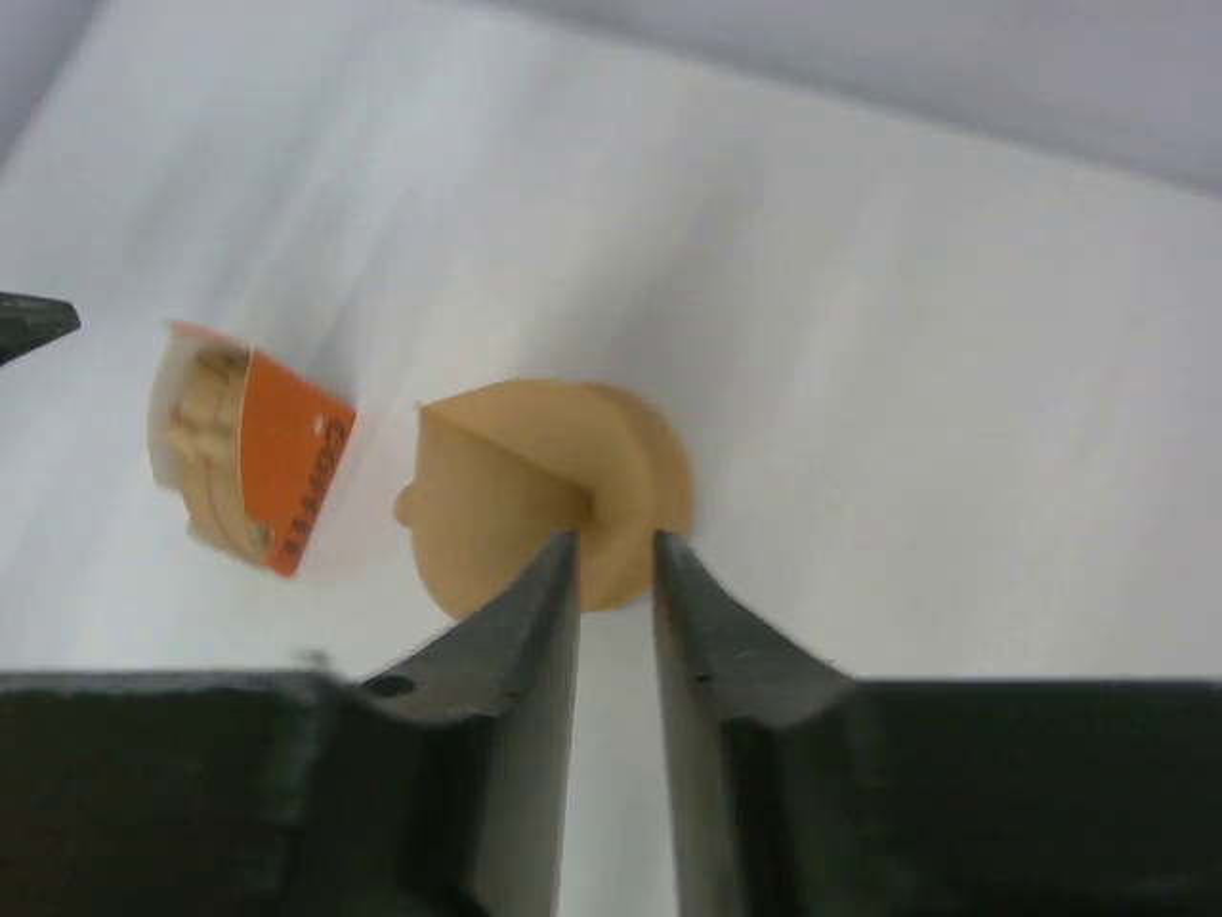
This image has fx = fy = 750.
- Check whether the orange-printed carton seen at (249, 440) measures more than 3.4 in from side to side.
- yes
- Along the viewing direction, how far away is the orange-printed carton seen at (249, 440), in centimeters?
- 42.1 cm
